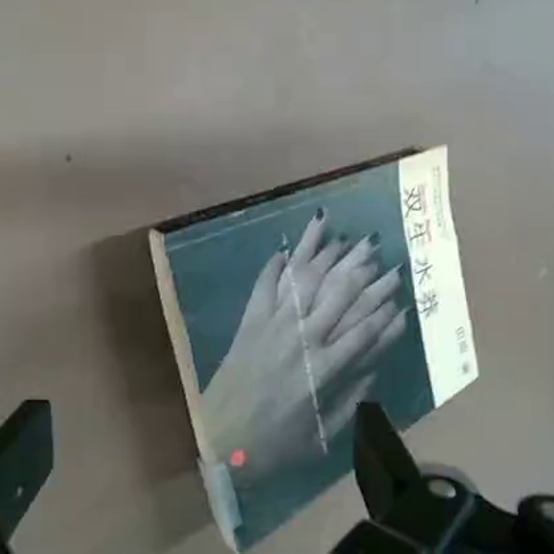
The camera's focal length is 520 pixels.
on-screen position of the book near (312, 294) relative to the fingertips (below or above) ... above
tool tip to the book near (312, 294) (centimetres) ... 13
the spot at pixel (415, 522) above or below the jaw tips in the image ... below
